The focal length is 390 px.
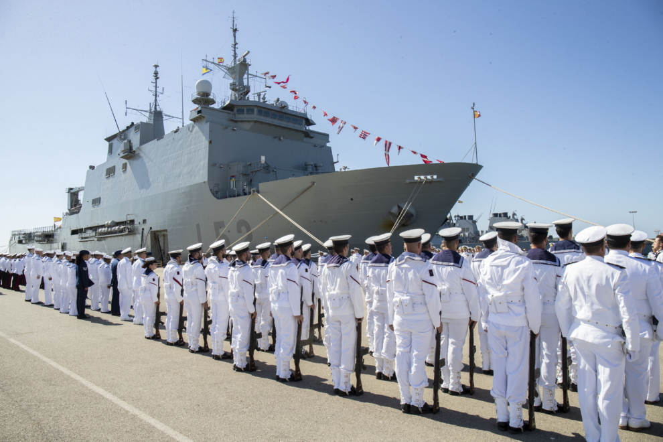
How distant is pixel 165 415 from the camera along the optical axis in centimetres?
332

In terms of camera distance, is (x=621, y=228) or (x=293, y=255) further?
(x=293, y=255)

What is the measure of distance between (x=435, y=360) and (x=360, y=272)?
281cm

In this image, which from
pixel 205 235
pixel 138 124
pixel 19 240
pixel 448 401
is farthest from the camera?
pixel 19 240

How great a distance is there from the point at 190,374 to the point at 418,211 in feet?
30.6

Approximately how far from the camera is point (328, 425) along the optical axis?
10.2 ft

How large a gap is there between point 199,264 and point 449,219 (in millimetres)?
13214

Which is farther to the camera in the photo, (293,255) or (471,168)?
(471,168)

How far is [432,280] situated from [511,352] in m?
0.80

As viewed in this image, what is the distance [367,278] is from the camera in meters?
5.56

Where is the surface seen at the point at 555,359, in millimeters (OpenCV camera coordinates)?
(1940, 1203, 3404)

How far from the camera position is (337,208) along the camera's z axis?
505 inches

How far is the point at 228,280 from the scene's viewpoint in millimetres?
5125

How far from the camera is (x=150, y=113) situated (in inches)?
942

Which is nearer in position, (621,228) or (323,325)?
(621,228)

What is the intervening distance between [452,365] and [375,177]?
8677 mm

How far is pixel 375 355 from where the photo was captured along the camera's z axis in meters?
4.52

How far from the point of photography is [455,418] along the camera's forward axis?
324 centimetres

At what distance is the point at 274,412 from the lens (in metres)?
3.39

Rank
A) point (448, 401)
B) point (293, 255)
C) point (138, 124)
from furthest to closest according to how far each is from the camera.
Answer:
1. point (138, 124)
2. point (293, 255)
3. point (448, 401)

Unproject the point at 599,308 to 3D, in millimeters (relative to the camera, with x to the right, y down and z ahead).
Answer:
(1783, 582, 2619)

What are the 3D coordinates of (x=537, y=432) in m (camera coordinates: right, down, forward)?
(1.56, 1.61, 2.99)

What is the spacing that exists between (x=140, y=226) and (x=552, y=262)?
20397 millimetres
